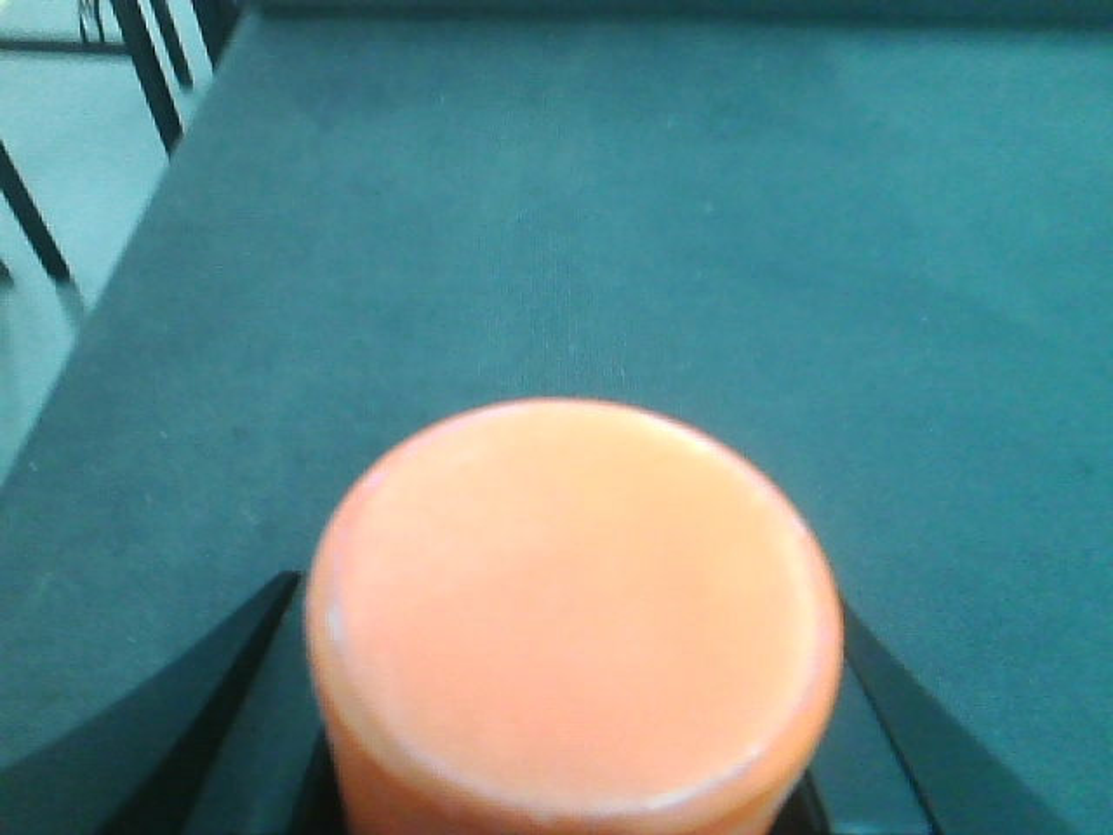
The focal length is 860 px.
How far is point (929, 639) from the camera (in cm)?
41.7
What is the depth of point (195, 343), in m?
0.557
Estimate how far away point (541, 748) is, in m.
0.071
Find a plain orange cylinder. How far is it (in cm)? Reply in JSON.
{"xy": [573, 599], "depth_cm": 8.3}
